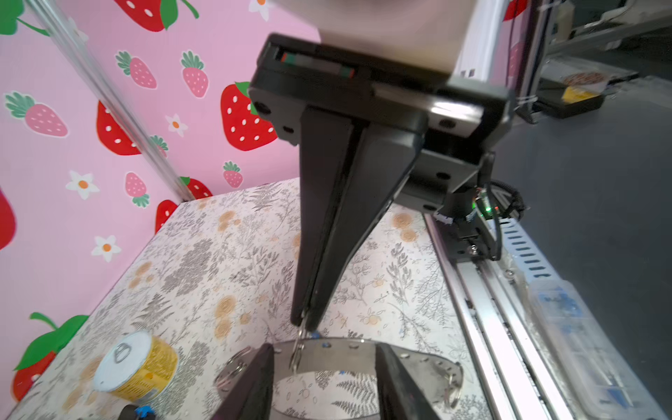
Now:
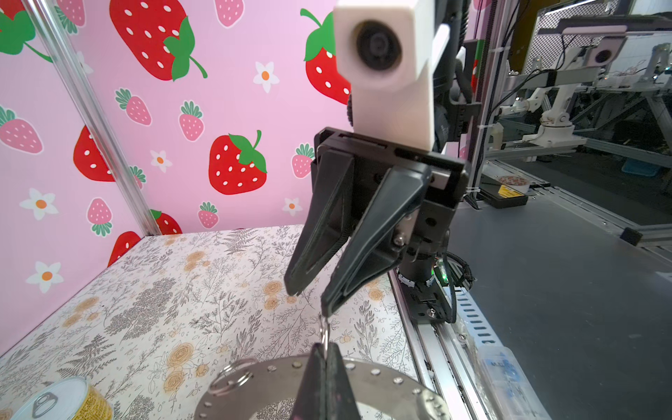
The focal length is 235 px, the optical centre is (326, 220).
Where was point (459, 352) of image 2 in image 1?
[505, 289]
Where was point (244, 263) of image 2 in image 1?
[272, 218]
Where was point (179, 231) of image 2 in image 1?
[209, 194]
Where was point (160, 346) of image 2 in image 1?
[207, 299]
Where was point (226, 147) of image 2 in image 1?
[235, 98]
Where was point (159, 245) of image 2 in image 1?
[194, 209]
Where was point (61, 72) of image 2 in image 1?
[60, 46]
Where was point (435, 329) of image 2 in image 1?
[477, 266]
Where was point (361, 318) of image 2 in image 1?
[394, 261]
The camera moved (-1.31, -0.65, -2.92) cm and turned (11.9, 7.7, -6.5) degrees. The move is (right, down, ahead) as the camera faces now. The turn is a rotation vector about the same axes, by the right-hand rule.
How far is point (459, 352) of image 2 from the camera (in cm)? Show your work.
Match in image 1: (505, 289)
Lens distortion: small, but non-square pixels can throw off triangulation
Depth ≈ 34.1 cm
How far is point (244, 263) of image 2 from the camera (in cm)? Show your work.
Match in image 1: (272, 218)
Lens distortion: small
Corrected for the turn = (272, 218) rotated by (-11.9, -7.7, 6.5) degrees = (234, 260)
Parallax in x = 234 − 244 = -10 px
Pixels from centre = 234 − 326 = -92 px
Depth = (focal length × move right − pixels from centre × move ahead) / parallax = (235 × (-1.31) − (-92) × (-2.92)) / (-10) = (-307.85 − 268.64) / (-10) = -576.49 / (-10) = 57.6 cm
